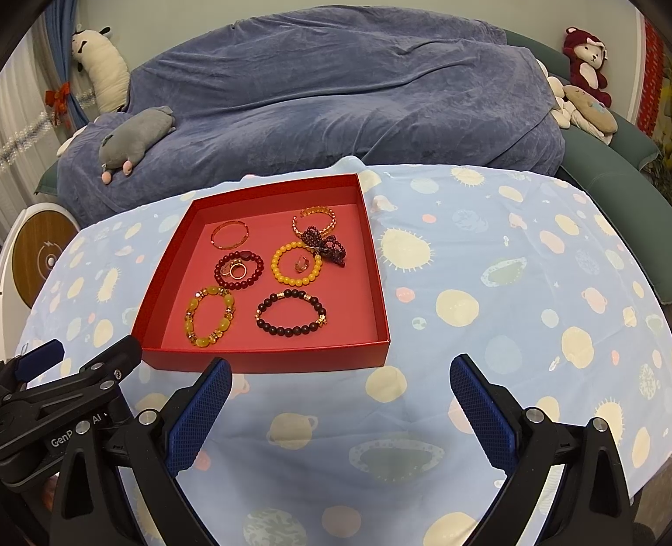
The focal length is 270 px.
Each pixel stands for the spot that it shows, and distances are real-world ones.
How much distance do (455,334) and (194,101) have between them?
1467 mm

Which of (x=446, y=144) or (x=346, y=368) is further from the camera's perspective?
(x=446, y=144)

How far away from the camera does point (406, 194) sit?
38.8 cm

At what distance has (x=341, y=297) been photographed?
273 millimetres

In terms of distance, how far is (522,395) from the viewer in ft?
0.60

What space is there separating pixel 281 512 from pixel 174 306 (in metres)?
0.25

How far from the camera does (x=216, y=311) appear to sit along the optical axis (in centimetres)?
27.4

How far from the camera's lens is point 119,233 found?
0.42 meters

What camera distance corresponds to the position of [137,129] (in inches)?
30.85

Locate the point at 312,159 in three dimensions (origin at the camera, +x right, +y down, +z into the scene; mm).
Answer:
(-76, -366, 815)

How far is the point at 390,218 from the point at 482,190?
0.19 meters

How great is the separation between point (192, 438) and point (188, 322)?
9.12 inches

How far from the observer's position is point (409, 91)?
0.94 meters

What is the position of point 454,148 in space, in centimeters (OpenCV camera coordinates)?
(39.8, -42.7, 79.0)

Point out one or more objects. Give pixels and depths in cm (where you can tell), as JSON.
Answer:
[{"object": "shallow red box", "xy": [270, 360], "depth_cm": 20.1}, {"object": "purple strand", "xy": [324, 244]}]

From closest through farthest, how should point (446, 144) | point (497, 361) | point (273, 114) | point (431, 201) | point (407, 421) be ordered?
point (407, 421) → point (497, 361) → point (431, 201) → point (446, 144) → point (273, 114)

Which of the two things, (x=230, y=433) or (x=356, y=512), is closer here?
(x=356, y=512)

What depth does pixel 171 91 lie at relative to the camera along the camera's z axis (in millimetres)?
1000
